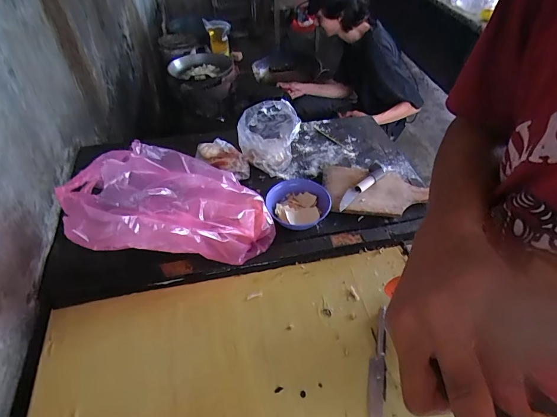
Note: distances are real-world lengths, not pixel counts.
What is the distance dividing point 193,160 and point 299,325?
1.295 ft

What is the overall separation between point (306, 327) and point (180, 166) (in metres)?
0.41

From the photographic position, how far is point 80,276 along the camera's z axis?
2.373 ft

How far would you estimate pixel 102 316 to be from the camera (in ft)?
2.17

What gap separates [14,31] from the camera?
2.557ft

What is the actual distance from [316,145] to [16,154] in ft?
2.38

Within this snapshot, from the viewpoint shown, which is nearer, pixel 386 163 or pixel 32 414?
pixel 32 414

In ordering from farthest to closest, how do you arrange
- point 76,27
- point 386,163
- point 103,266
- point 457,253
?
point 76,27, point 386,163, point 103,266, point 457,253

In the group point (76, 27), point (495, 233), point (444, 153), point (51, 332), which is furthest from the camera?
point (76, 27)

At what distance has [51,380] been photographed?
23.57 inches

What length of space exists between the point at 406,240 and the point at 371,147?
1.127 ft

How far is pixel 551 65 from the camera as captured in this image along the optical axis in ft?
0.76

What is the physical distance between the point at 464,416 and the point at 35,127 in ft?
3.12

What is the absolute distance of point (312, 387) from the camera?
59.9cm

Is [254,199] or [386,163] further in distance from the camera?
[386,163]

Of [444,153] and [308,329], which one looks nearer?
[444,153]

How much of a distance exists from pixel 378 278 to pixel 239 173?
0.43 metres

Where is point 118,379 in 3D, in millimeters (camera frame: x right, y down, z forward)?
(-268, 289, 596)

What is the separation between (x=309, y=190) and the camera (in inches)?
34.08

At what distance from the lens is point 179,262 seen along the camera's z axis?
0.74 metres

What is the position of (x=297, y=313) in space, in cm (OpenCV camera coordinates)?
(3.7, 20.3, 68.7)

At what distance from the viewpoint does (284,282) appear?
2.403 ft

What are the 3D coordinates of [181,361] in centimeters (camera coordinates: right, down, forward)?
(-17.0, 27.0, 62.4)
